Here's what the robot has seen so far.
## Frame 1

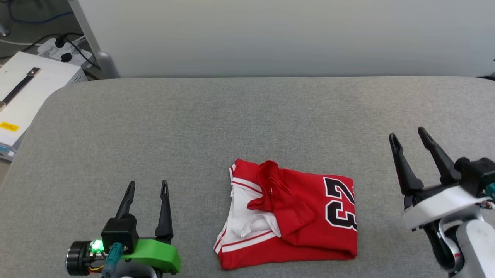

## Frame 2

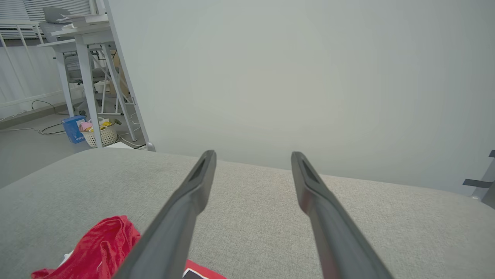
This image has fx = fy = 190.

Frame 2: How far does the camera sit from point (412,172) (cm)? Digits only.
51.8
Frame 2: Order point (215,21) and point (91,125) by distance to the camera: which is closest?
point (215,21)
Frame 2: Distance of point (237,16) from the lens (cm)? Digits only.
51.9
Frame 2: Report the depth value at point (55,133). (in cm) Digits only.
192.6
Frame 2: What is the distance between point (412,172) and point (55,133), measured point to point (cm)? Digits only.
284.5
